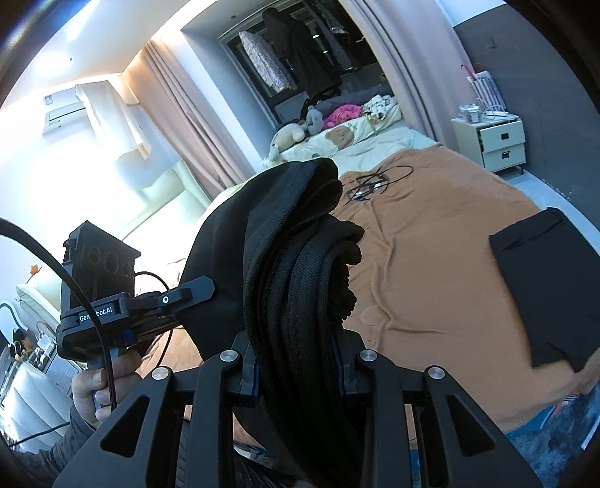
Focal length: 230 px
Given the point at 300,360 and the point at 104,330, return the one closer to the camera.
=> point at 300,360
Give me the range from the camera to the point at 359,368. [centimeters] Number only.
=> 7.3
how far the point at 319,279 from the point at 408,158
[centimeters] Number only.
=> 93.2
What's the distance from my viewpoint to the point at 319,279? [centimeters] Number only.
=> 8.4
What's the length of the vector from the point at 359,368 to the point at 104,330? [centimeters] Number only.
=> 13.5
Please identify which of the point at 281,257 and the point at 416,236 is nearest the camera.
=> point at 281,257
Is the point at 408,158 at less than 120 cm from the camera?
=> Yes
